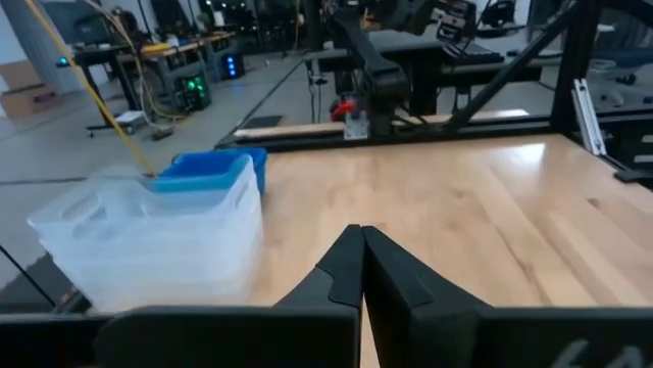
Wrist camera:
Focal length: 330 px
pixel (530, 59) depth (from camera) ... 61.0 cm
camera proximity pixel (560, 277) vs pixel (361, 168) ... pixel (560, 277)
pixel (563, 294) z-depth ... 32.1 cm
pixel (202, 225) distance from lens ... 29.6 cm
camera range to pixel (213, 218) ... 30.0 cm
